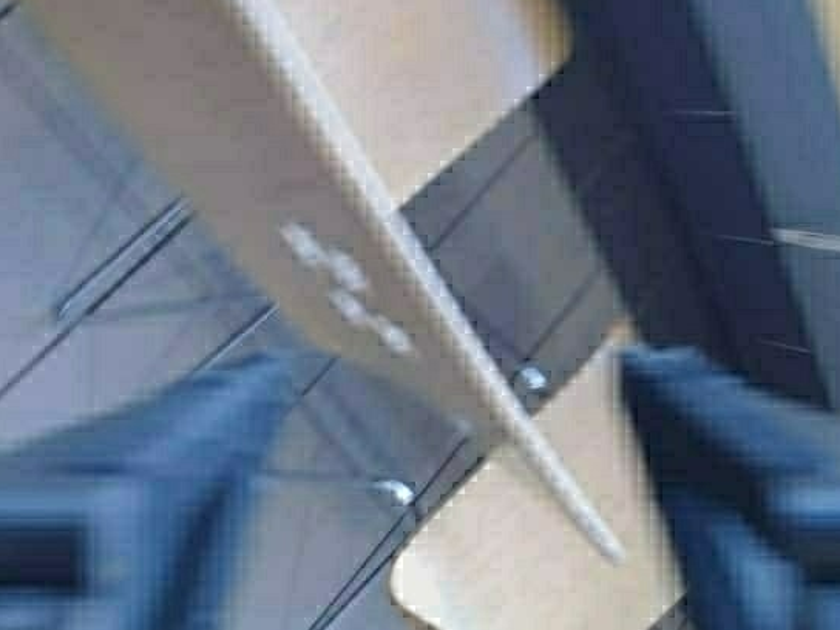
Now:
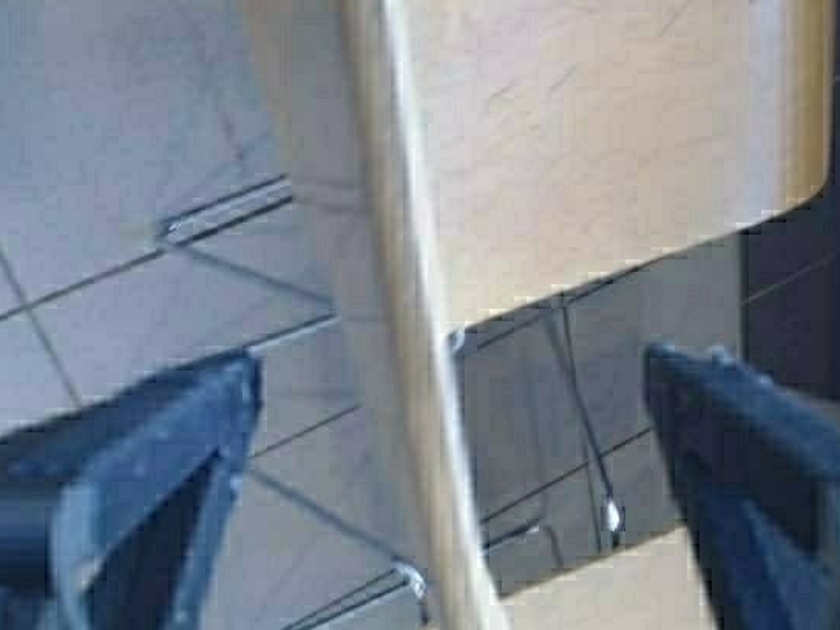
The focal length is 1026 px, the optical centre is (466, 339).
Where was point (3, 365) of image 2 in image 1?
out of view
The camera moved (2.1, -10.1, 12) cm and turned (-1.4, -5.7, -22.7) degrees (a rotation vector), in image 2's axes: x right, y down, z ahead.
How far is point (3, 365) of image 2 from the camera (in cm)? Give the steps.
Match in image 1: out of view, so can't triangulate
Estimated depth ~ 96.6 cm
